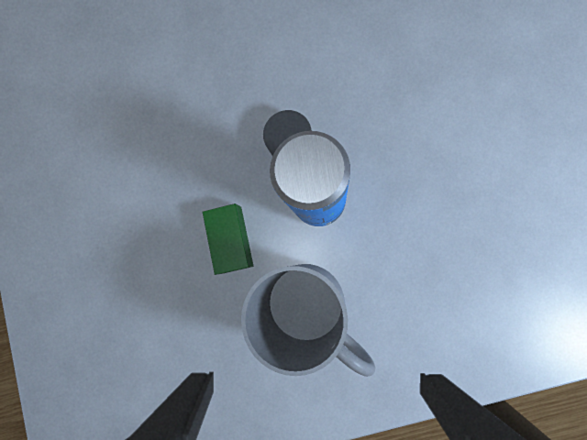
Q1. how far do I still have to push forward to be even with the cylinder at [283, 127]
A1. Projected onto the approach axis, the distance from the fingertips to the cylinder at [283, 127] comes to 25.2 cm.

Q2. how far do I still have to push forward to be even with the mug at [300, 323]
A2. Projected onto the approach axis, the distance from the fingertips to the mug at [300, 323] comes to 23.5 cm.

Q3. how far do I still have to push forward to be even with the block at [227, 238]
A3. Projected onto the approach axis, the distance from the fingertips to the block at [227, 238] comes to 23.9 cm.

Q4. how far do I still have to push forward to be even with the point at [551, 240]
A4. Projected onto the approach axis, the distance from the fingertips to the point at [551, 240] comes to 22.4 cm.

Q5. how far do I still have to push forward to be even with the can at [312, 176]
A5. Projected onto the approach axis, the distance from the fingertips to the can at [312, 176] comes to 12.8 cm.

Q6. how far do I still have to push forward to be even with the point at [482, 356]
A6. Projected onto the approach axis, the distance from the fingertips to the point at [482, 356] comes to 21.3 cm.

